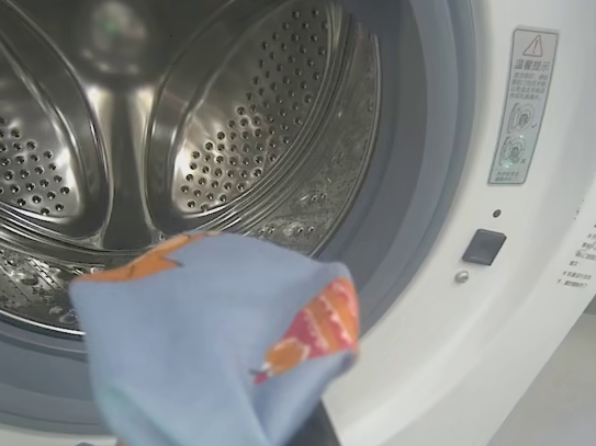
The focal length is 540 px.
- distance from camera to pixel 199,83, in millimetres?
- 505mm
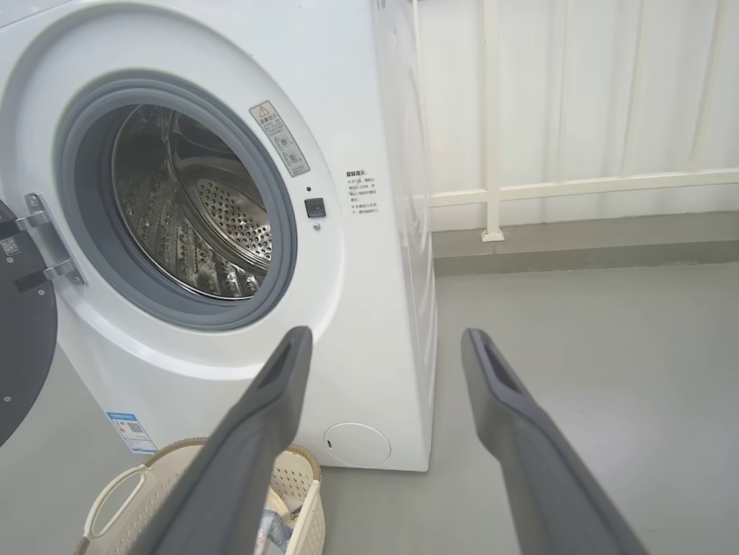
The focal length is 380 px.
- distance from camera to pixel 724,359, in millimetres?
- 678mm
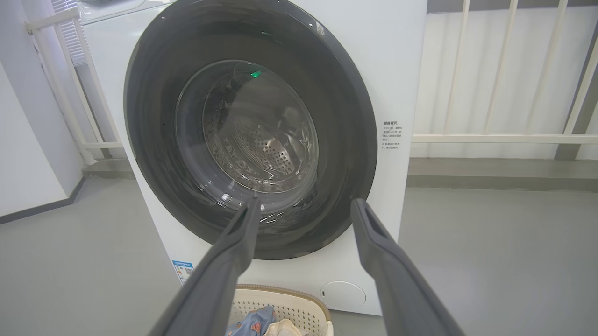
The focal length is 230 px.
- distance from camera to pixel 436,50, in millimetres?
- 977mm
